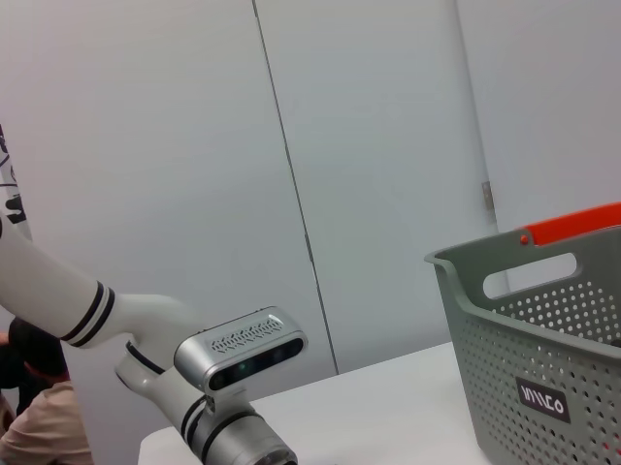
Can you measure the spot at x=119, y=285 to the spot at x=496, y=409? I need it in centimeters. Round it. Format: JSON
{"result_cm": 59}

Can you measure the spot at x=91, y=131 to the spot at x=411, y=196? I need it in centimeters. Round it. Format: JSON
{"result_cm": 49}

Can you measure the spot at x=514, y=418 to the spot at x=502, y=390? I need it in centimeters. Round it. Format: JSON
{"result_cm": 2}

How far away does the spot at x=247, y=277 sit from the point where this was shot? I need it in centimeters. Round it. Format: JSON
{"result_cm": 91}

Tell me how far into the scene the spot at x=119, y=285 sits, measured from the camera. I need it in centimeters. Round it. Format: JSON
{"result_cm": 88}

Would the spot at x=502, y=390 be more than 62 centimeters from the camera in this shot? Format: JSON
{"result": false}

